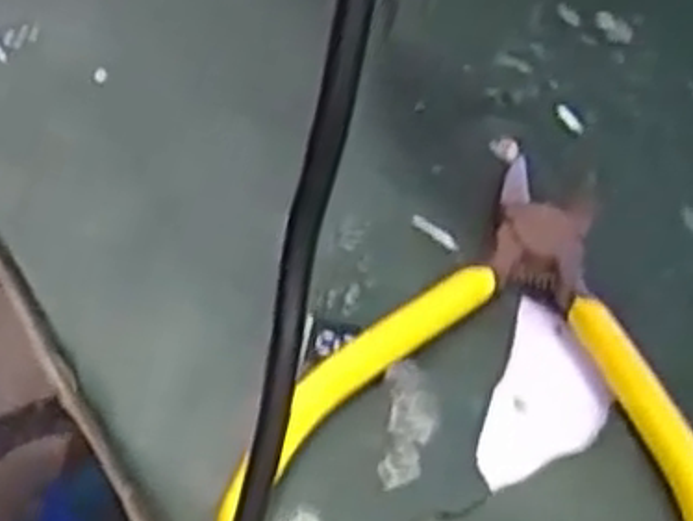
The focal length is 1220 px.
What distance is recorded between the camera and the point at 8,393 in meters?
0.516

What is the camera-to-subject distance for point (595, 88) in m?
0.331

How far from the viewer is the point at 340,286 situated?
289 millimetres

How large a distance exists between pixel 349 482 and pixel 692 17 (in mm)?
181

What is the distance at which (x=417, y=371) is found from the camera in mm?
275

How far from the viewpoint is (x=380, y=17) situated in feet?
1.035

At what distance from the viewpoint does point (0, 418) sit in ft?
1.685

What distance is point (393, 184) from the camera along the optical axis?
30.9 cm

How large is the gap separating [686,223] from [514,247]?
2.03 inches

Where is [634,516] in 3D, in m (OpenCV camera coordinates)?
(0.061, 0.054, 0.257)

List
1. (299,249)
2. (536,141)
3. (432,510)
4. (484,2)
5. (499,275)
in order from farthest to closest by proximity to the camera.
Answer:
1. (484,2)
2. (536,141)
3. (499,275)
4. (432,510)
5. (299,249)

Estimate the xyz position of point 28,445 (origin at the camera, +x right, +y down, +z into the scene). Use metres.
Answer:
(-0.136, 0.080, 0.532)

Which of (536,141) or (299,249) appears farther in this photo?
(536,141)

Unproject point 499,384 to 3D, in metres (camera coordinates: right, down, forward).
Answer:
(0.035, 0.028, 0.274)

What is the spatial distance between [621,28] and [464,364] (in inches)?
4.94

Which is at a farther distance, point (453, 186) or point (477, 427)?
point (453, 186)

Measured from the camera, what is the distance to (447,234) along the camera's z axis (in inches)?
11.78

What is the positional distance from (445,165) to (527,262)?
42 mm

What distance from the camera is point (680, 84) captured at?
0.335 m

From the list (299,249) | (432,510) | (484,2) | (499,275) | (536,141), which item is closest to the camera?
(299,249)

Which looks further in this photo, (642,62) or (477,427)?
(642,62)

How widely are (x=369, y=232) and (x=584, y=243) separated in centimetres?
5.3

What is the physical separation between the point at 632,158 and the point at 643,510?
9.9cm
